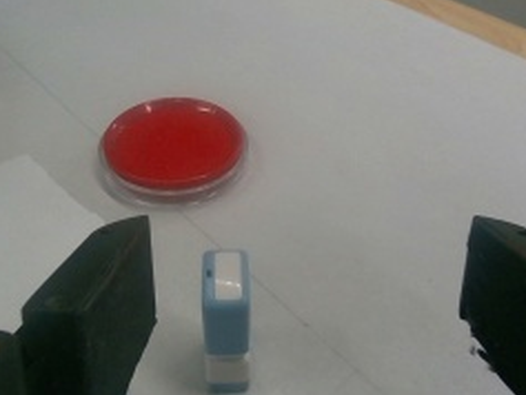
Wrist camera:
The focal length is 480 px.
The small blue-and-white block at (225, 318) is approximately 1.4 centimeters in width.
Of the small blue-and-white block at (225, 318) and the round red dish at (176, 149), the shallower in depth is the small blue-and-white block.
